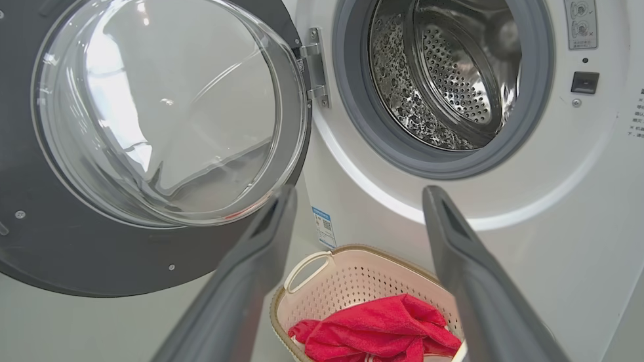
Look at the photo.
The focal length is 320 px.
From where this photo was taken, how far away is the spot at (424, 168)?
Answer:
473mm
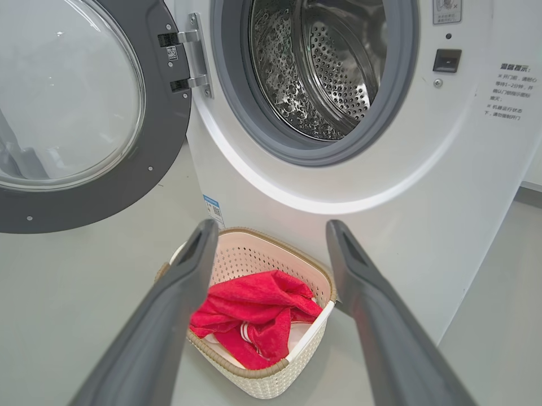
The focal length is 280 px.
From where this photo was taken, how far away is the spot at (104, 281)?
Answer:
666mm
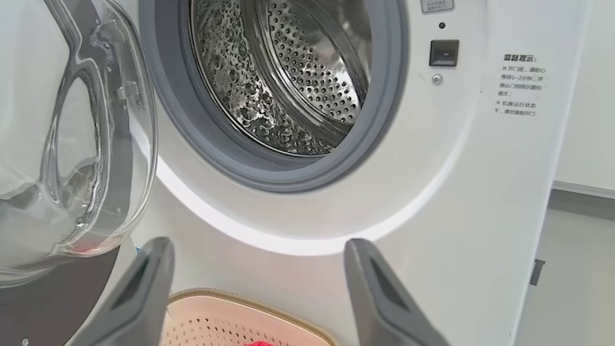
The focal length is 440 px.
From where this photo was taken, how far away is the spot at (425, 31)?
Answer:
389mm
